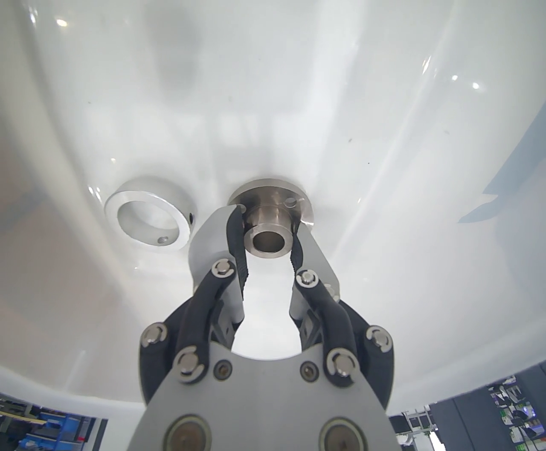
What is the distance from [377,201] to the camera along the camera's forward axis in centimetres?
13.4

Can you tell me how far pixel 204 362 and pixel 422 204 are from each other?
0.159 meters

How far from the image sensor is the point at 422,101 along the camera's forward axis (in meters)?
0.095

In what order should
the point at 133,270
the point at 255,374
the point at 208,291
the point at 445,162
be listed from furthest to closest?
the point at 133,270
the point at 445,162
the point at 208,291
the point at 255,374

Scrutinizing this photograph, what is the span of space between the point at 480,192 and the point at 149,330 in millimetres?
211

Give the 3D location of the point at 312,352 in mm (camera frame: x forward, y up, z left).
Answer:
(64, -39, -15)

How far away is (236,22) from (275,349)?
370 millimetres

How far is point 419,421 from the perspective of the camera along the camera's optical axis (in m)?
3.025

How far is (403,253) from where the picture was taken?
0.173m

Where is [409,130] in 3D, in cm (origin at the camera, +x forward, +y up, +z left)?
(10.4, 5.2, -7.6)

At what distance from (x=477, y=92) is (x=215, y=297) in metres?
0.158

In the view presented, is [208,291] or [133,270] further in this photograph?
[133,270]

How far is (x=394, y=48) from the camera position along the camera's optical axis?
3.18 inches

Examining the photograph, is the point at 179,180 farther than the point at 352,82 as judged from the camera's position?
Yes

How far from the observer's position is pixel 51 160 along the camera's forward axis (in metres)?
0.105

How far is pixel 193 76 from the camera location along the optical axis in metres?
0.086

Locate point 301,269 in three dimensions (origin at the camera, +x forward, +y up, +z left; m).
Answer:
(0.095, -0.019, -0.017)

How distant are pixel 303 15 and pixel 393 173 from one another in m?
0.092

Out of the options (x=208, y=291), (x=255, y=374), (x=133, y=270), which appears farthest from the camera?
(x=133, y=270)

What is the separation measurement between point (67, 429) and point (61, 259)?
6166mm

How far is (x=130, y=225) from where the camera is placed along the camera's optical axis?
5.00 inches

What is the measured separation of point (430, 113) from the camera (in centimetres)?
9.9

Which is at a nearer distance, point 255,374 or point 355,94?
point 255,374
